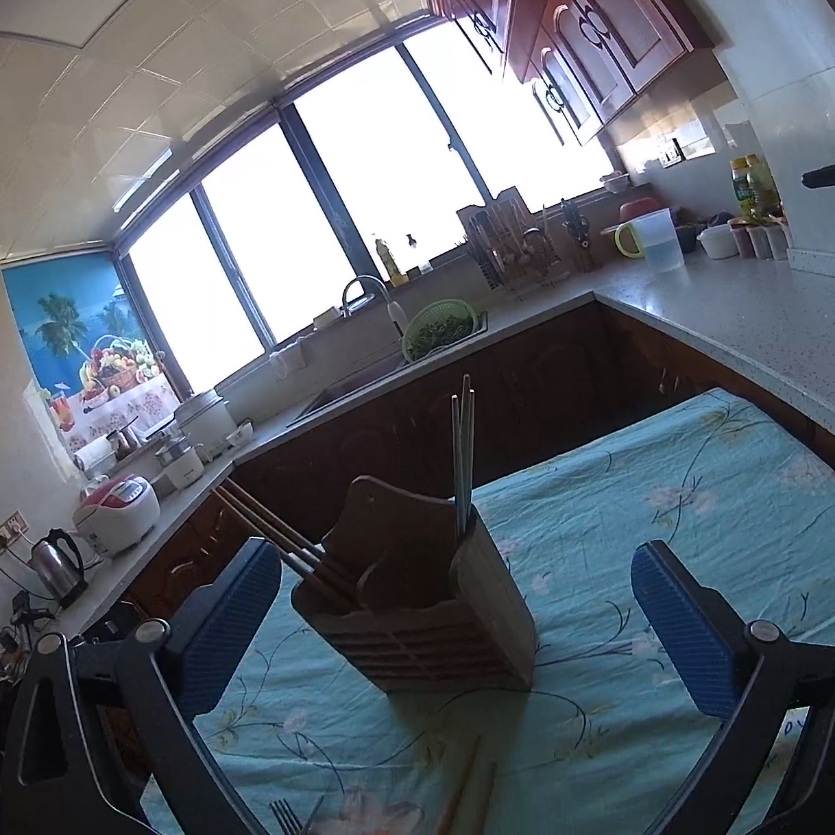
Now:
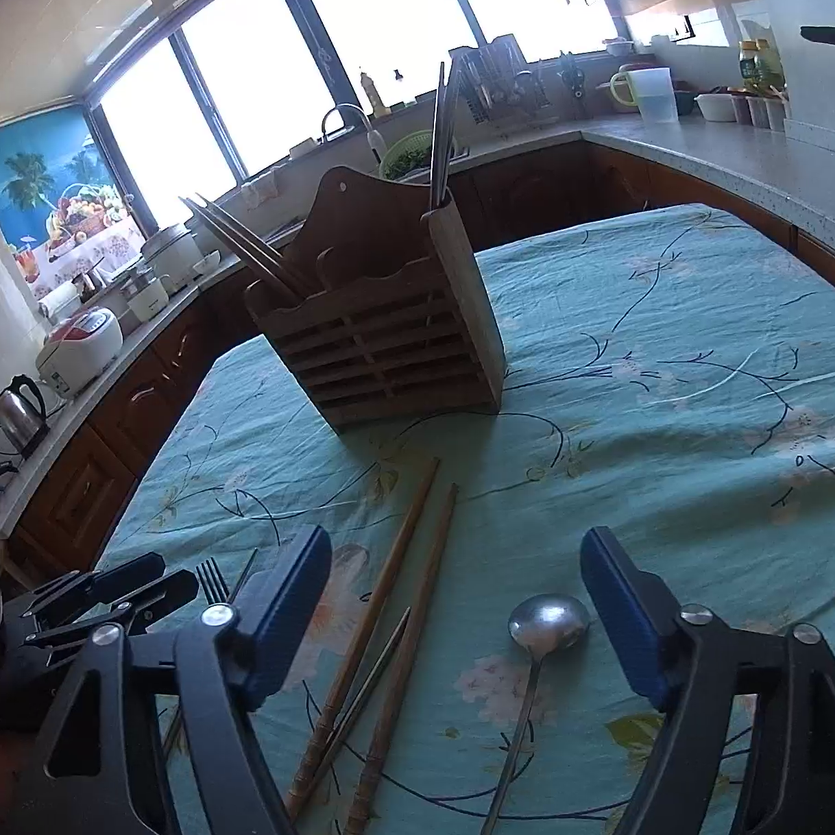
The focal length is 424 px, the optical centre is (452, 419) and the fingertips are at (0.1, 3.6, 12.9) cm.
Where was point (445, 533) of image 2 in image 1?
[486, 802]
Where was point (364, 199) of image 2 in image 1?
[392, 511]
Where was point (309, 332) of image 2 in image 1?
[355, 635]
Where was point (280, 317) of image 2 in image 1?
[325, 620]
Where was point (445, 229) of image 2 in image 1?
[473, 565]
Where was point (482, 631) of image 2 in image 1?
out of view
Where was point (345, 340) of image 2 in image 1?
[390, 644]
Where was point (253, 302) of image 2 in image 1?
[297, 601]
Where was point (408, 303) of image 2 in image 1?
[444, 629]
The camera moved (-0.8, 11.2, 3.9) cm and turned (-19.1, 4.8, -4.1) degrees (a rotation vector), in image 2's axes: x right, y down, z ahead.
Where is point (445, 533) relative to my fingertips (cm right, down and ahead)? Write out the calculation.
Same point in image 1: (486, 802)
Lens distortion: too large to triangulate
Depth ≈ 22.2 cm
Right of the camera ≈ -0.4 cm
Down from the camera ≈ 6.2 cm
From the fingertips = (right, down, depth) - fingertips = (-0.4, 6.2, 22.2) - (0.1, 3.6, 12.9) = (-0.5, 2.6, 9.3) cm
Between the fingers? no
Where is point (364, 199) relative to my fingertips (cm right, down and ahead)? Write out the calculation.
Same point in image 1: (392, 511)
Lens distortion: too large to triangulate
Depth ≈ 25.4 cm
Right of the camera ≈ -6.0 cm
Down from the camera ≈ -14.9 cm
From the fingertips = (right, down, depth) - fingertips = (-6.0, -14.9, 25.4) - (0.1, 3.6, 12.9) = (-6.1, -18.5, 12.5) cm
Between the fingers? no
